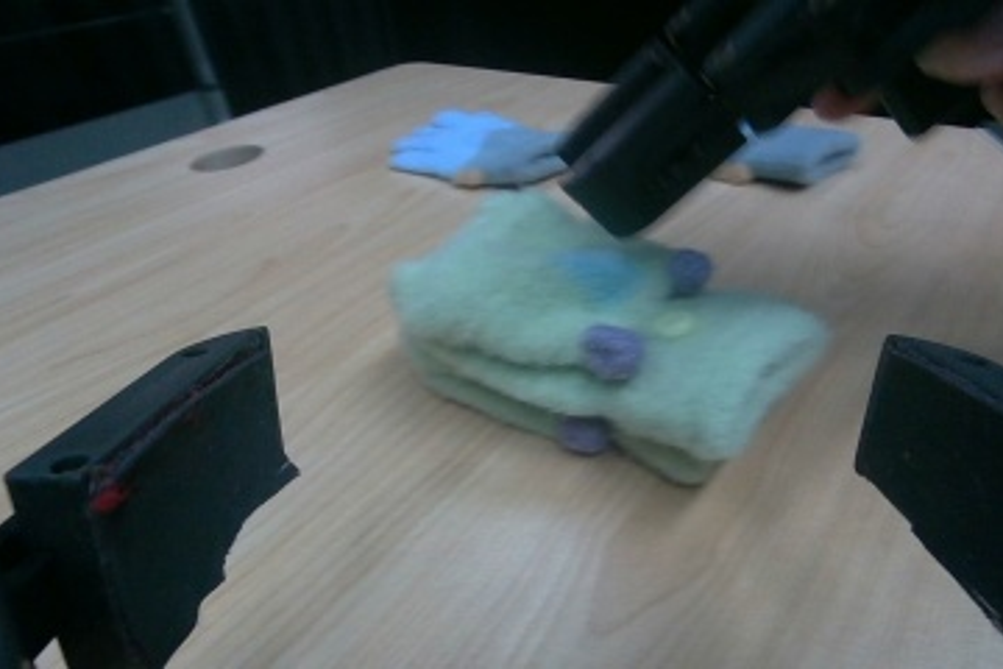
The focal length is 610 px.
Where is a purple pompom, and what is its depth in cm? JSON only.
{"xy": [614, 344], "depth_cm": 15.0}
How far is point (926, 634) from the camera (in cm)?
12.8
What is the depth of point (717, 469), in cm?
16.7
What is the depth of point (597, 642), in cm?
13.2
